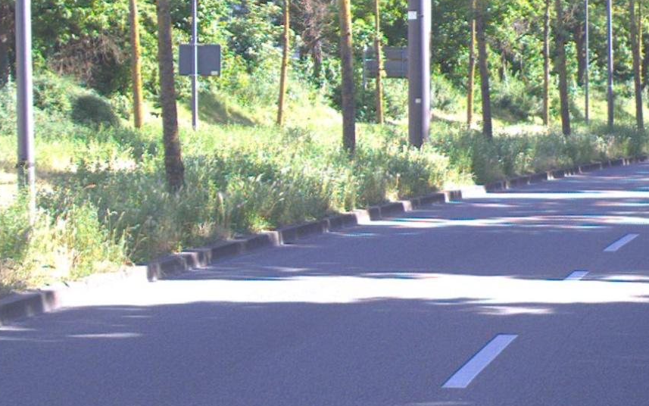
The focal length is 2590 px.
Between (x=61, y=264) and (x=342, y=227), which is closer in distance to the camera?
(x=61, y=264)

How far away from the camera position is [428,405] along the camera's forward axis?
12.9 meters

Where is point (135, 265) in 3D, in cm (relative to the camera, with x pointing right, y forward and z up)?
(-146, 2013, -48)

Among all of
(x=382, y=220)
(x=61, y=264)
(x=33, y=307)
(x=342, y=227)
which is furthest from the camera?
(x=382, y=220)

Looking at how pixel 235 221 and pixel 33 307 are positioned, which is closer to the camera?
pixel 33 307

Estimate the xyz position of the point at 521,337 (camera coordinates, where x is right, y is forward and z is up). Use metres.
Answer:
(1.25, 16.47, -0.85)

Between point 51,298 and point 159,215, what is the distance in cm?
384

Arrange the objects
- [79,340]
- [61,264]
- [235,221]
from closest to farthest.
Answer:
[79,340], [61,264], [235,221]

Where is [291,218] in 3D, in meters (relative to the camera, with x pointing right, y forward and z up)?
(-0.33, 25.93, -0.16)

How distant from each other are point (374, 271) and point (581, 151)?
27.2 metres

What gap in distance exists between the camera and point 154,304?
18423mm

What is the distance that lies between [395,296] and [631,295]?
6.16 feet

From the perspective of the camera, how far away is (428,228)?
93.9 feet

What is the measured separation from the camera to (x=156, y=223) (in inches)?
838

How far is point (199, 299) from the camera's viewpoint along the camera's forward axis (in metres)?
19.1

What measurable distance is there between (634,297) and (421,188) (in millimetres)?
13996

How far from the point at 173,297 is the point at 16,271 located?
1.63 metres

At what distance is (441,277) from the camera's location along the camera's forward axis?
69.6 ft

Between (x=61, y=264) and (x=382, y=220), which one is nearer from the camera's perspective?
(x=61, y=264)

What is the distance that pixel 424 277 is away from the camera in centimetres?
2118

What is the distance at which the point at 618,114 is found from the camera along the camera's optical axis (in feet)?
195

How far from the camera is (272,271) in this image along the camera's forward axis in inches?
858

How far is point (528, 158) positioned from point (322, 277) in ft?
72.0
